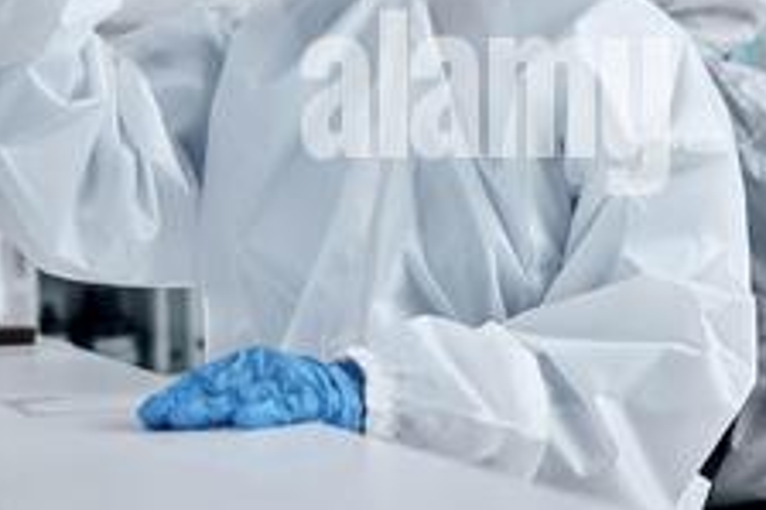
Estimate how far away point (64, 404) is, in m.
1.168
